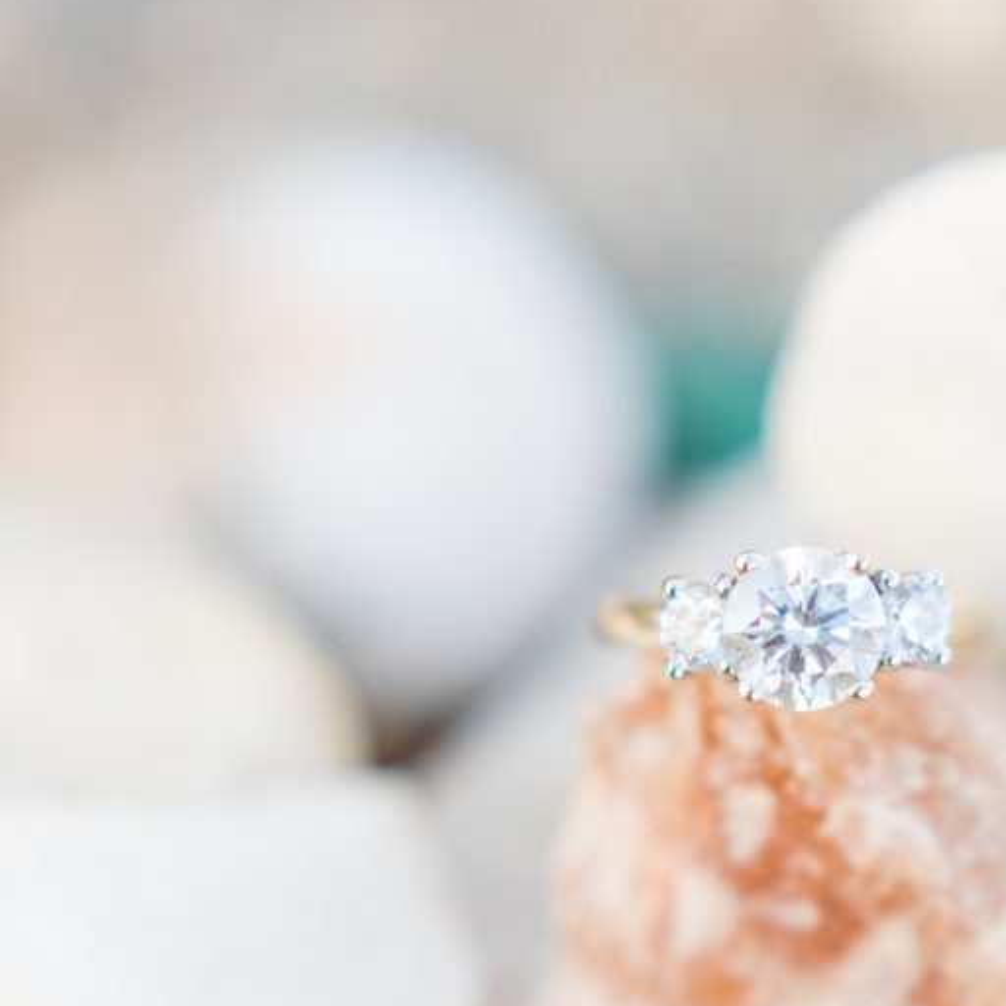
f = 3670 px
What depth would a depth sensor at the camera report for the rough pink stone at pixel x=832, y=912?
8.1in
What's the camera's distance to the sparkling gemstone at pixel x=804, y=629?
7.3in
